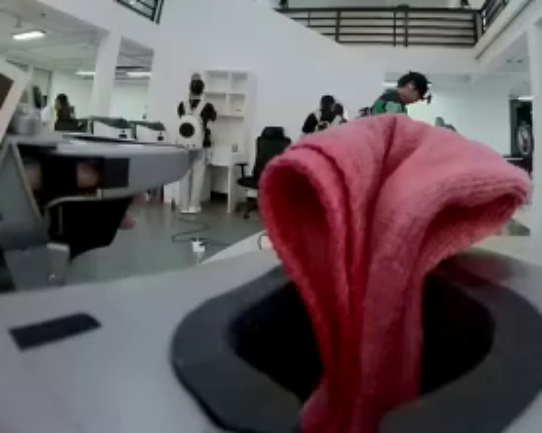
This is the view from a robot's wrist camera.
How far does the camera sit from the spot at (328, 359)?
Around 93 millimetres.
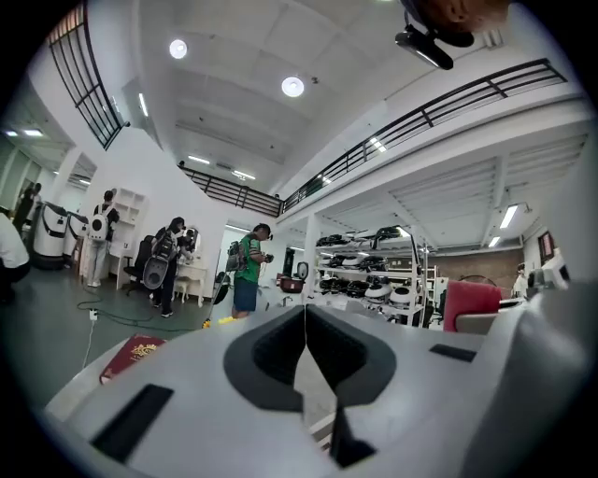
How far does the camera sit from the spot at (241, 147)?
Around 4642 millimetres.
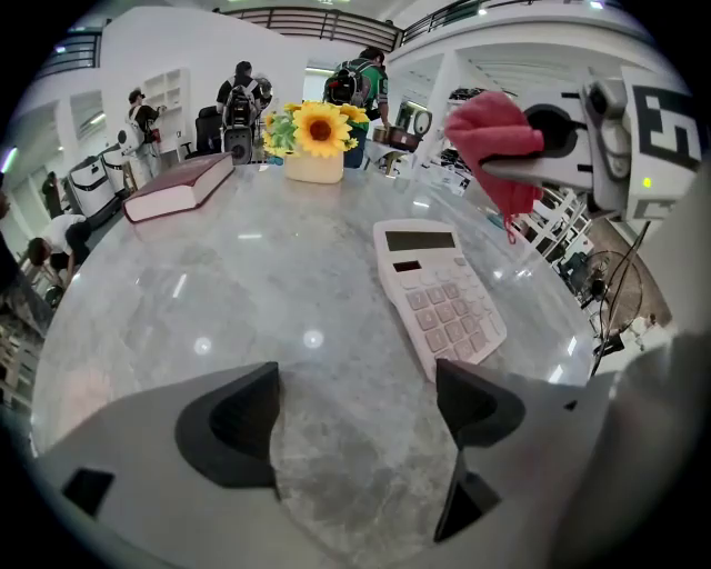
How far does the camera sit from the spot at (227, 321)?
Around 111 millimetres.
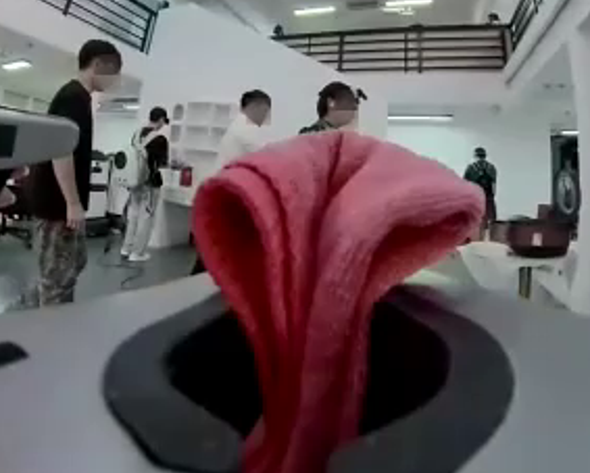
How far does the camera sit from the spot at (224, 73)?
Around 3566 millimetres.
